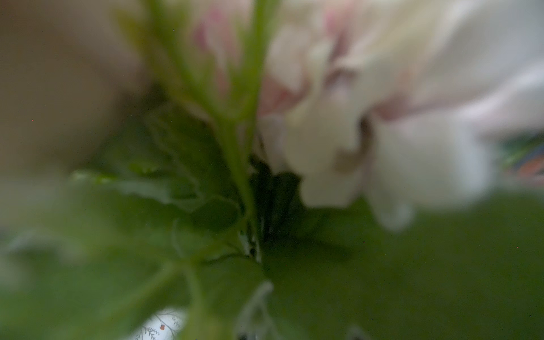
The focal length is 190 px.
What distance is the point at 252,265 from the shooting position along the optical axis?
0.07m

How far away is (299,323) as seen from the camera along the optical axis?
51mm

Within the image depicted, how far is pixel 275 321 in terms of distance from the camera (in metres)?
0.06

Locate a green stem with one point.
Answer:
(237, 161)
